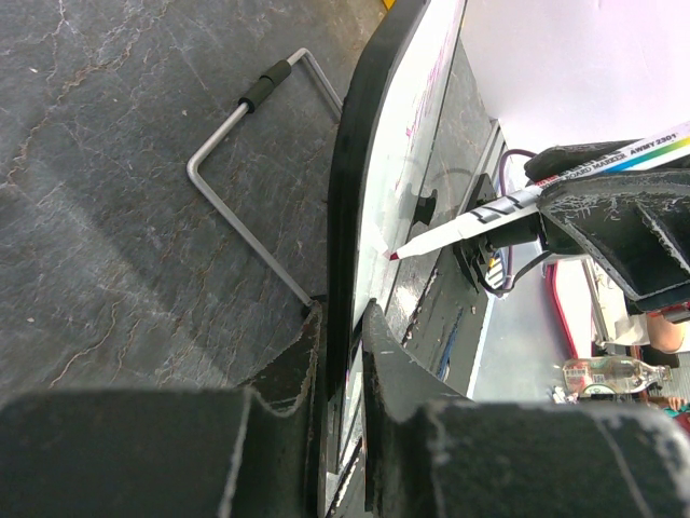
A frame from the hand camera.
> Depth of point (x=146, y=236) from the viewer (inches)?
Estimated at 7.1 in.
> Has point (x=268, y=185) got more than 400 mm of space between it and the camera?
no
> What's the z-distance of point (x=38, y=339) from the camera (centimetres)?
Looks like 14.2 cm.
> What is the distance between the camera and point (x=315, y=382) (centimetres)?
Around 9.0 cm.
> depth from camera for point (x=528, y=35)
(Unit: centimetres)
Roughly 64.2 cm from the viewpoint.
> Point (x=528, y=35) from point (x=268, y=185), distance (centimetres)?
Somewhere around 59.1 cm.
